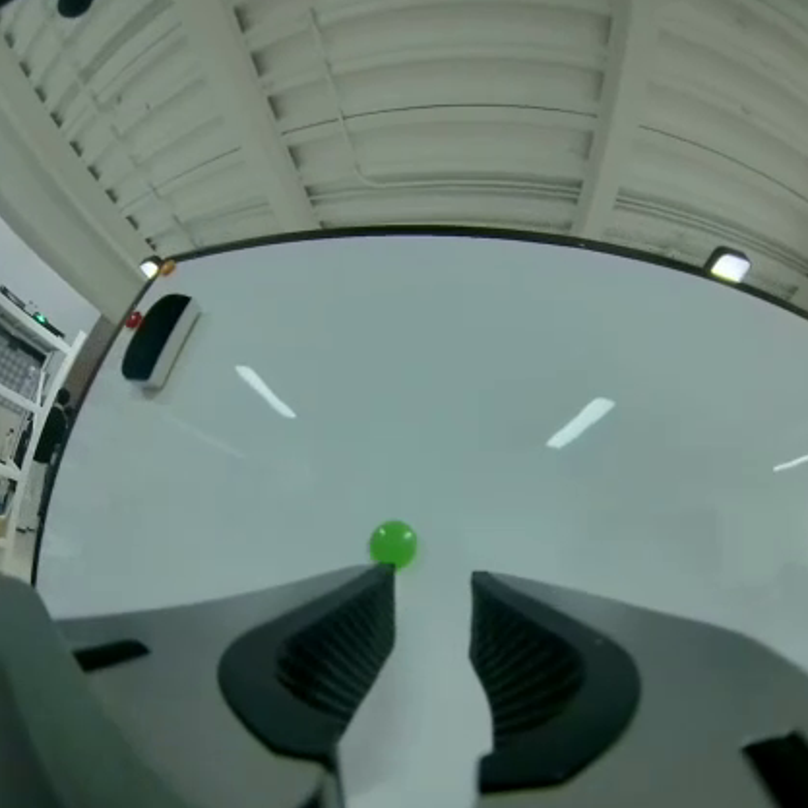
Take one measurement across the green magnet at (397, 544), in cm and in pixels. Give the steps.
True size ≈ 3.2 cm
Edges: (371, 535), (415, 550)
Size in the image = sqrt((415 - 371)^2 + (550 - 535)^2) = 46 px
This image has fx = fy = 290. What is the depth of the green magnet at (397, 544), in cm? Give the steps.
Depth = focal length * true size / size in the image = 290 * 3.2 / 46 = 20.2 cm
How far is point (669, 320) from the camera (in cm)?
25.1
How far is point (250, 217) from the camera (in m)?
1.512
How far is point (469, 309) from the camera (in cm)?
26.7
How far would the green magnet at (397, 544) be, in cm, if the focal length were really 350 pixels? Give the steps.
Depth = focal length * true size / size in the image = 350 * 3.2 / 46 = 24.3 cm
